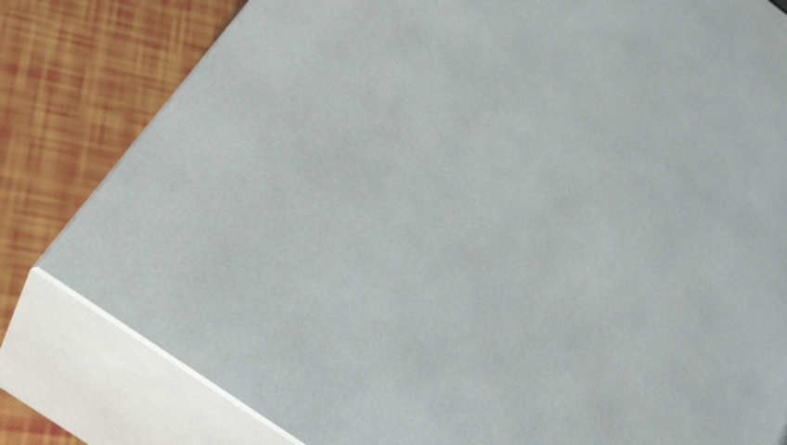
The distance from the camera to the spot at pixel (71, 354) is 23.2 cm.
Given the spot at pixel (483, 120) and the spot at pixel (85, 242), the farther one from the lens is the spot at pixel (483, 120).
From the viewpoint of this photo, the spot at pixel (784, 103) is 31.8 cm away.
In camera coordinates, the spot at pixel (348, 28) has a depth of 26.2 cm.
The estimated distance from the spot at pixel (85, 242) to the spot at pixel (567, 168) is 12.1 cm.
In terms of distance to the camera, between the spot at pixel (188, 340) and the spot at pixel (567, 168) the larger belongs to the spot at pixel (567, 168).
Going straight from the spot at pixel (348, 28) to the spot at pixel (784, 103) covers 13.7 cm.
